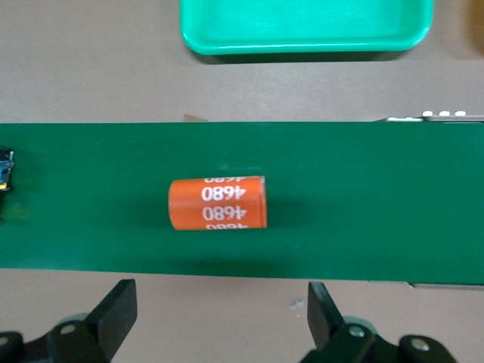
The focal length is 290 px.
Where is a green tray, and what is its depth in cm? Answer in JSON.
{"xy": [217, 26], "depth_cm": 32.4}
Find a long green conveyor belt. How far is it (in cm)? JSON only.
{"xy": [375, 200], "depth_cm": 26.8}
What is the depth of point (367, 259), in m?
0.274
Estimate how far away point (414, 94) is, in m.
0.319
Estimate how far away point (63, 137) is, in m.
0.280
